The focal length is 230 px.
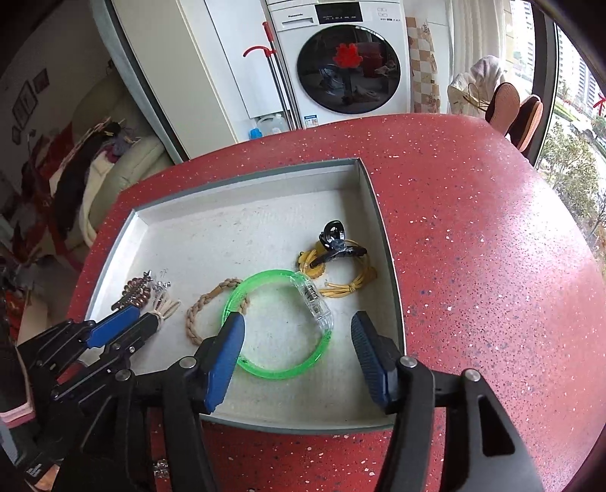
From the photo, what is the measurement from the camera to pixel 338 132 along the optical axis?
30.0cm

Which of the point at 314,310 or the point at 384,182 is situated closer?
the point at 314,310

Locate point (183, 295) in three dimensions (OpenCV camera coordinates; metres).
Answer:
(-0.103, 0.034, 0.195)

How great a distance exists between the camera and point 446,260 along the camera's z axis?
0.527ft

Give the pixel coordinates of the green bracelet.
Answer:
(277, 373)

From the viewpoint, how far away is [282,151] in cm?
29.8

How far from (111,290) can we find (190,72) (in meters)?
0.853

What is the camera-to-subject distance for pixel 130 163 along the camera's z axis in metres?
0.701

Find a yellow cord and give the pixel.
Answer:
[352,284]

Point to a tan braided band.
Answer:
(195, 322)

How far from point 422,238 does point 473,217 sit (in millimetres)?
66

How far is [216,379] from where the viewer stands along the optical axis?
0.073 meters

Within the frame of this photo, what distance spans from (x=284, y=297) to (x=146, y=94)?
1056mm

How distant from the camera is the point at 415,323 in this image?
14.2 centimetres

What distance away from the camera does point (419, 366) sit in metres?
0.070

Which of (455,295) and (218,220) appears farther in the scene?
(218,220)

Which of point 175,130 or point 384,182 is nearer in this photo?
point 384,182

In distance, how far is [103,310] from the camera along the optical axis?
0.634 feet

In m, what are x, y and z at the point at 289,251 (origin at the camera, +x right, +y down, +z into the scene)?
(-0.006, -0.006, 0.195)

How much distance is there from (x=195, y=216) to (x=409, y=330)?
0.247m
